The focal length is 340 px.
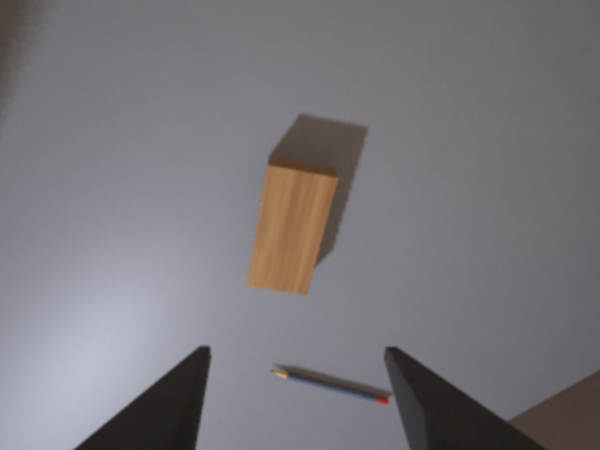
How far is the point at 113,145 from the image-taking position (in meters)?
0.234

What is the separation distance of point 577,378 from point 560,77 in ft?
0.975

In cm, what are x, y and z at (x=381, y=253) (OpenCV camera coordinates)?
(6.5, 2.3, 28.5)

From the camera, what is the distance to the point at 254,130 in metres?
0.237

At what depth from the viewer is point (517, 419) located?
21.08 inches

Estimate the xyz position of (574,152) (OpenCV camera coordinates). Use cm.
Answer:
(19.4, -5.1, 25.8)

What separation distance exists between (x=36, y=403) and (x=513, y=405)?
1.660 feet

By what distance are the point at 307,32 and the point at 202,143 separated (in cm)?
10.0

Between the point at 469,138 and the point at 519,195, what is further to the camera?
the point at 519,195

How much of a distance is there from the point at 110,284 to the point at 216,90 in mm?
190

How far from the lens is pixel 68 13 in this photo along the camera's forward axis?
200 millimetres

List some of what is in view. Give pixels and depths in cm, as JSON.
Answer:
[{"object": "pencil", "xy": [332, 386], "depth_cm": 34.1}, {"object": "block", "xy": [290, 225], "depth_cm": 24.2}]

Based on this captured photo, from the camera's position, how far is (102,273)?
0.914 ft

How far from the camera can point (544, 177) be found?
265 millimetres

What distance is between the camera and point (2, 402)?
33.9 cm

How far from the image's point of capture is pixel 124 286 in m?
0.285
